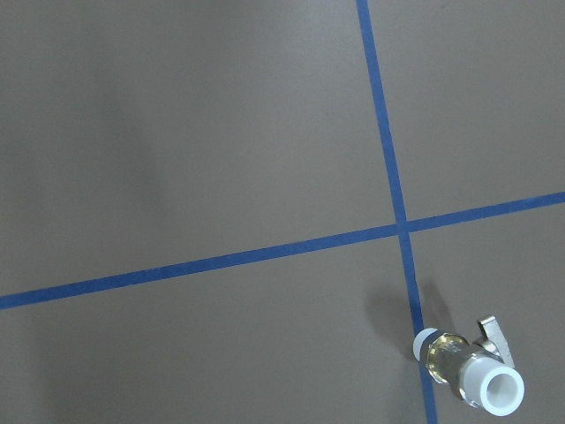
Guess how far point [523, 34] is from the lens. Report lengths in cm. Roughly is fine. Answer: 37 centimetres
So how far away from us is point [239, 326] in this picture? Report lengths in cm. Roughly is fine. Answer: 34 centimetres
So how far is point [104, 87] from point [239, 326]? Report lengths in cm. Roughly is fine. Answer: 22 centimetres
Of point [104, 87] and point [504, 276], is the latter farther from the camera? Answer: Yes
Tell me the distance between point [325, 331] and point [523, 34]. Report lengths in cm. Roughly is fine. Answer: 32 centimetres
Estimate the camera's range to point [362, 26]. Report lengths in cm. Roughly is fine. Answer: 35 centimetres
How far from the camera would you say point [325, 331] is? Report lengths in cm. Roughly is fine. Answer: 35 centimetres
